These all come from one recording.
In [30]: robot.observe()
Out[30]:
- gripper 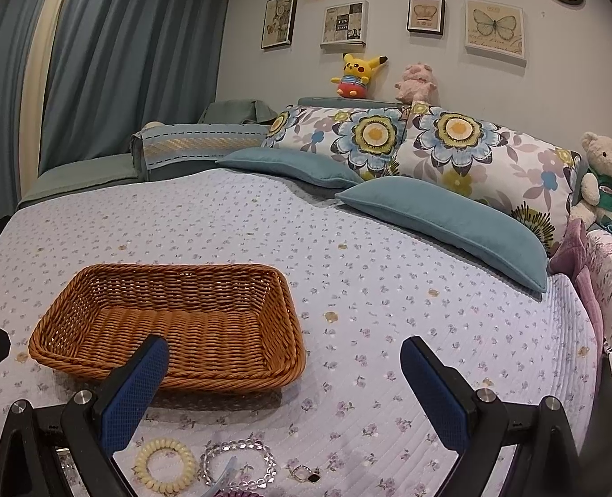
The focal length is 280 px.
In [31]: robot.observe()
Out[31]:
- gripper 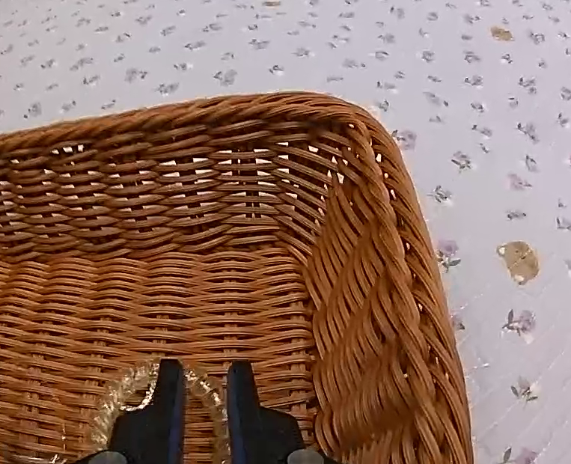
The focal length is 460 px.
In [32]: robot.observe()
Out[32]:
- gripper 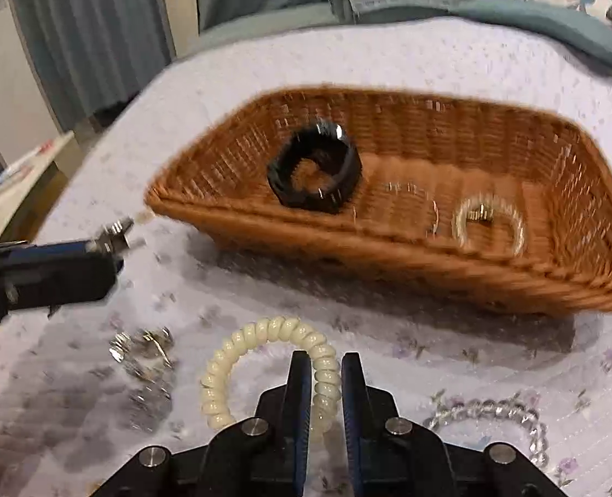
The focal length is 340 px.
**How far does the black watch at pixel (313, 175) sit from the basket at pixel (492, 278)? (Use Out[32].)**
172 millimetres

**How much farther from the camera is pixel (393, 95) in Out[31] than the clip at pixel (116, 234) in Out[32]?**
162 millimetres

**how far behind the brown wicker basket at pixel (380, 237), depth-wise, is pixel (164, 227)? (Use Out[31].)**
56 millimetres

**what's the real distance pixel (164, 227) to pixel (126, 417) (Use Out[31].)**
112 millimetres

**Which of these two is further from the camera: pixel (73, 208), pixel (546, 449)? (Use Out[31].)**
Pixel (73, 208)

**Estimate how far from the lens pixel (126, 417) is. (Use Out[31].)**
89 millimetres

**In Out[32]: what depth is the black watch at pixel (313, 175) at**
256 millimetres

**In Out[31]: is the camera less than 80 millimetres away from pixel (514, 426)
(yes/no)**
No

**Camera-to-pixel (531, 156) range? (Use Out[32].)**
219 millimetres

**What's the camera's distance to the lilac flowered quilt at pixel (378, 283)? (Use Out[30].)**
498 millimetres

